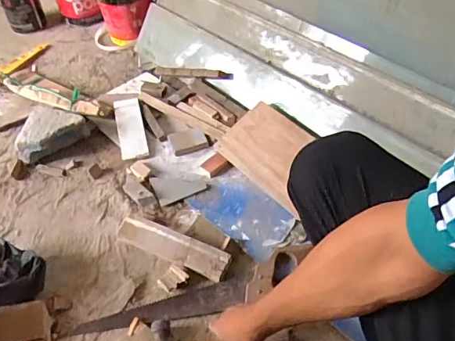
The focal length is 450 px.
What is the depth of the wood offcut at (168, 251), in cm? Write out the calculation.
Endpoints: (120, 223), (226, 269)
Actual size ≈ 21.1 cm
Size in pixels = √((226 − 120)² + (269 − 223)²) = 116 px
Distance from the camera = focal length × actual size / size in pixels = 450 × 21.1 / 116 = 81.9 cm
